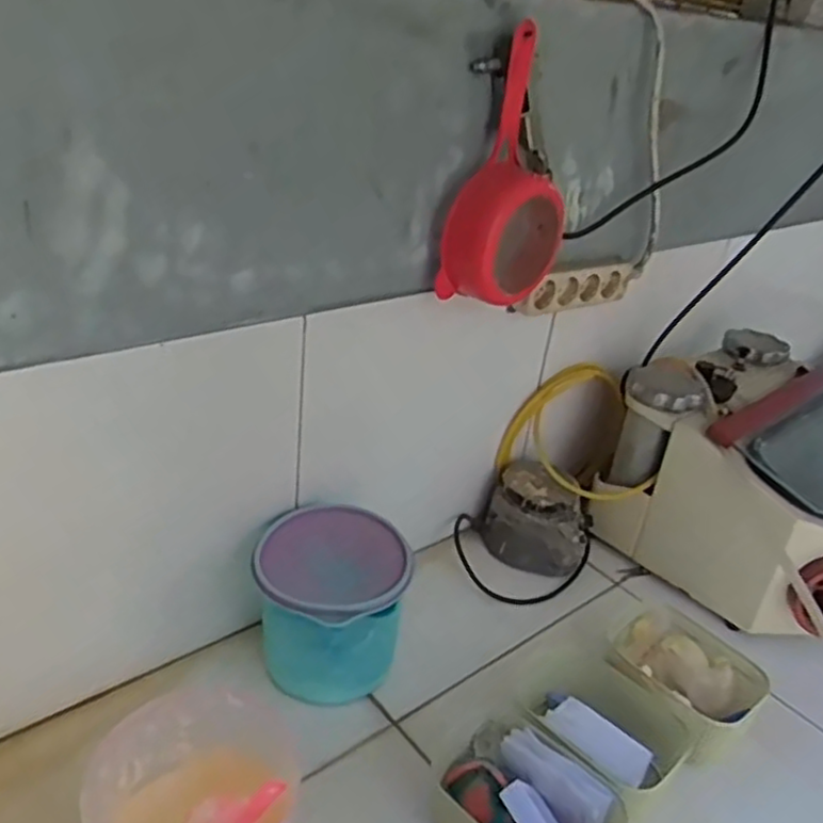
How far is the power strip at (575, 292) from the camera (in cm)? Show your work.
Edge pixels: (513, 307), (627, 285)
Physical size ≈ 15.4 cm
Size in pixels = √((627 - 513)² + (307 - 285)²) = 116 px
Focal length ≈ 750 px
Distance = focal length × physical size / size in pixels = 750 × 15.4 / 116 = 99.6 cm
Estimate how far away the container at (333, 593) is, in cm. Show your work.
Edge pixels: (333, 505), (333, 705)
Physical size ≈ 22.0 cm
Size in pixels = 705 - 505 = 200 px
Distance = focal length × physical size / size in pixels = 750 × 22.0 / 200 = 82.5 cm
